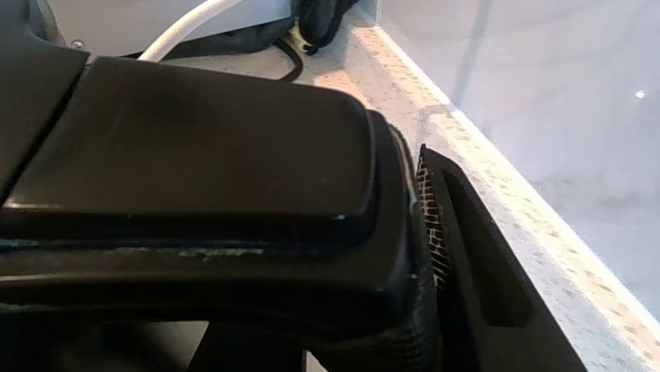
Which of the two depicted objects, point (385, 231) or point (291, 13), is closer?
point (385, 231)

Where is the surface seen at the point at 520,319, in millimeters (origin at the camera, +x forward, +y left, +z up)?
(78, -30, -21)

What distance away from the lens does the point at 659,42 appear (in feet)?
0.536

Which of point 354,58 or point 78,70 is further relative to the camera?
point 354,58

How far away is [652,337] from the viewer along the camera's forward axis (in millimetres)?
199

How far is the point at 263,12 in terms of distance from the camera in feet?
1.212

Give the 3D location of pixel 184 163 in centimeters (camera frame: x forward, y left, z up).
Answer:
(6.1, 1.8, 0.3)

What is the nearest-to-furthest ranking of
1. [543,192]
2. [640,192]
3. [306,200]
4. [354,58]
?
1. [306,200]
2. [640,192]
3. [543,192]
4. [354,58]

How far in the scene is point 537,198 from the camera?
24.3 cm

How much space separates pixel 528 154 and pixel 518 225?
3.5 cm

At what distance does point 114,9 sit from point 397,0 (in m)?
0.186

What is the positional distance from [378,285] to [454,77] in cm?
23.9

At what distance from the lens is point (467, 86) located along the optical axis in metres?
0.268

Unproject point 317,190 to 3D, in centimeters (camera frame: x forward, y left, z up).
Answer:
(6.2, 0.2, -0.1)

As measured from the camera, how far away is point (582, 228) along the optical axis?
8.75 inches

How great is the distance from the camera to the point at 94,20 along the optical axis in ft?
1.056

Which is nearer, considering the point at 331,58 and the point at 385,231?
the point at 385,231

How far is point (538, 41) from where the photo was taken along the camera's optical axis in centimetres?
21.3

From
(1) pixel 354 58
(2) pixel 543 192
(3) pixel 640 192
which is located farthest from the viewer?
(1) pixel 354 58

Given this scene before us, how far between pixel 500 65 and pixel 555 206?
0.239ft

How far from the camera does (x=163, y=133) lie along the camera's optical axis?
2.54 inches

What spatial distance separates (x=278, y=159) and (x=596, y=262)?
204 mm
